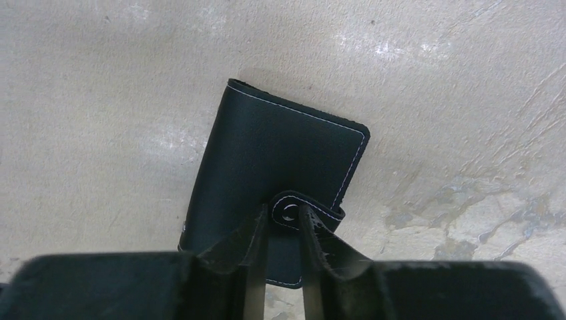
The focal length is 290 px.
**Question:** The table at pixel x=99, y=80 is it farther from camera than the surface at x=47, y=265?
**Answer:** yes

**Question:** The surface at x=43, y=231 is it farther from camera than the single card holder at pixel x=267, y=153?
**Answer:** yes

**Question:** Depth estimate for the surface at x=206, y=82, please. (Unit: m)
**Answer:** 0.149 m

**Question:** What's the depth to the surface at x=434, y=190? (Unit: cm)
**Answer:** 16.6 cm

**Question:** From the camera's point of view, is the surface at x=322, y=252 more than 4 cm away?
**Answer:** yes

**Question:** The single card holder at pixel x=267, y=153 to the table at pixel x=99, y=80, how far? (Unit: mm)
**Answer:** 97 mm

